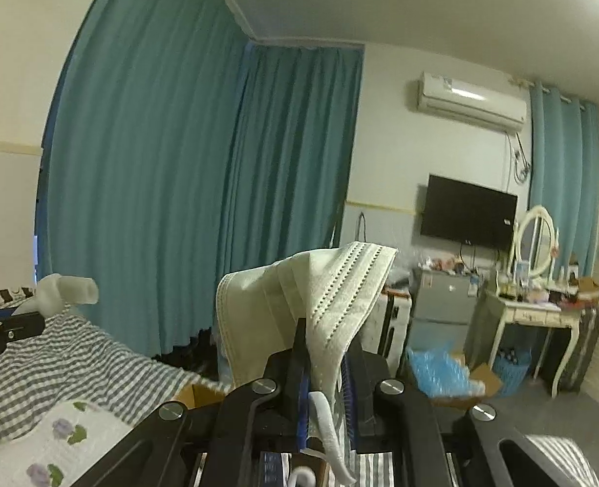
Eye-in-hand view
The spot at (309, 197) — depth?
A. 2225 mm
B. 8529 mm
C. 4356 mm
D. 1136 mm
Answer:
A
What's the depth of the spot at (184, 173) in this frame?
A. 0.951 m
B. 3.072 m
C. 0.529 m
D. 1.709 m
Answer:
D
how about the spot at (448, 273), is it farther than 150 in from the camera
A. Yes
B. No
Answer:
B
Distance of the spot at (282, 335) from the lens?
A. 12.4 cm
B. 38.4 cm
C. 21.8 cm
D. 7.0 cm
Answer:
A
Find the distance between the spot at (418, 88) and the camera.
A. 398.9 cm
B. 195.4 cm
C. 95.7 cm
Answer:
B
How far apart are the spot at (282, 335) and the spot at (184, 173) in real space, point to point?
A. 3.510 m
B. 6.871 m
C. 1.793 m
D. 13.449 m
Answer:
C
